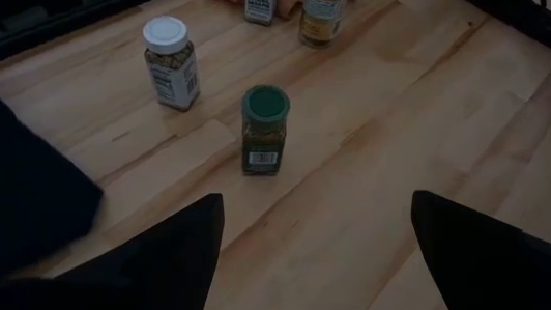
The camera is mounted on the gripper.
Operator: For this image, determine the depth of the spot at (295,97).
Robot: Its depth is about 46.0cm.
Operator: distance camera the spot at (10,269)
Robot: The spot at (10,269) sits about 30.9cm away.
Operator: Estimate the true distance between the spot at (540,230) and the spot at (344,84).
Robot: Roughly 30.3cm in a straight line.
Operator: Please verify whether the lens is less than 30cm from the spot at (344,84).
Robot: No
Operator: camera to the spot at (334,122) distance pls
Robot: Around 44.2cm.
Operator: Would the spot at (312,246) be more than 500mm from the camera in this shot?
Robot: No
